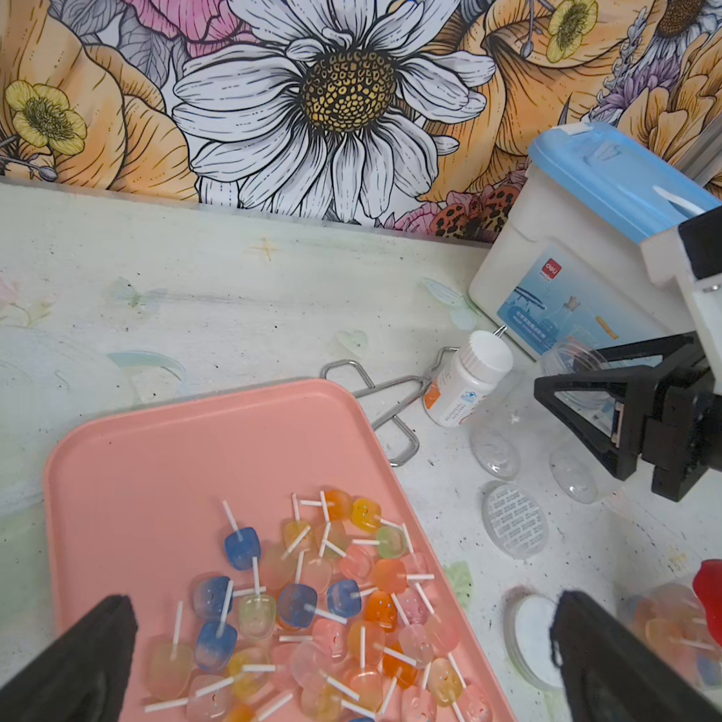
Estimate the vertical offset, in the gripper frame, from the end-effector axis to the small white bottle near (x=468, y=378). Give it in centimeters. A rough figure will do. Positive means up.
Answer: -8
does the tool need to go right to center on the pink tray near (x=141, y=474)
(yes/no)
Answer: No.
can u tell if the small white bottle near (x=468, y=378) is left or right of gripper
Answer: right
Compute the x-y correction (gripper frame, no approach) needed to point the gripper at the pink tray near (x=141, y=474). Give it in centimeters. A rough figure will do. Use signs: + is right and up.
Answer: -14, -9
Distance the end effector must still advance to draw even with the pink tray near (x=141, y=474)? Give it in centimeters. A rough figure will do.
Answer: 16
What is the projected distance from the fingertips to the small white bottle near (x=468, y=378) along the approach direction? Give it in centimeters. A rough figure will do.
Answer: 26
